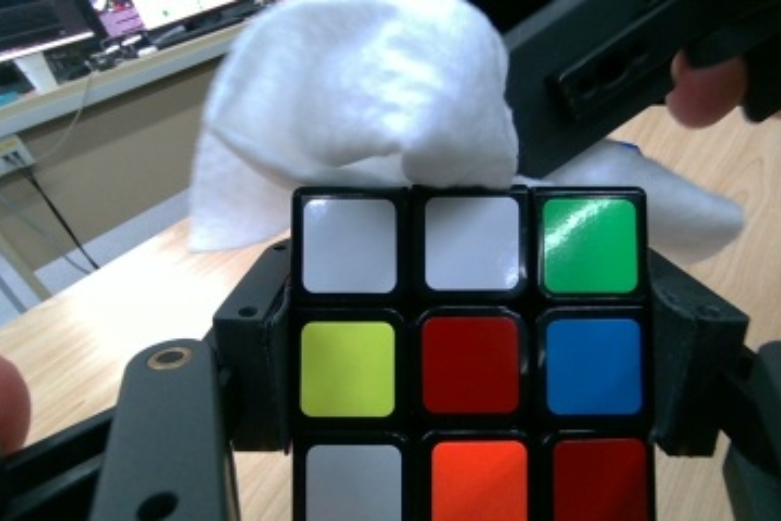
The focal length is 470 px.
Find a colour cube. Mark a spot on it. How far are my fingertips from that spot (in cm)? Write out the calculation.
Where the fingertips would meet: at (447, 268), depth: about 11.2 cm
Colour cube: at (471, 359), depth: about 7.9 cm
Ahead = object depth - fingertip depth = 7.9 - 11.2 = -3.3 cm
Right of the fingertips: about 0.1 cm
Down from the fingertips: about 1.5 cm
Straight-line distance = sqrt(ahead^2 + right^2 + down^2) = sqrt((-3.3)^2 + 0.1^2 + 1.5^2) = 3.6 cm
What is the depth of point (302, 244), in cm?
8.1
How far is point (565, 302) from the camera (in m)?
0.08
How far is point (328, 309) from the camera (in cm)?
8.1
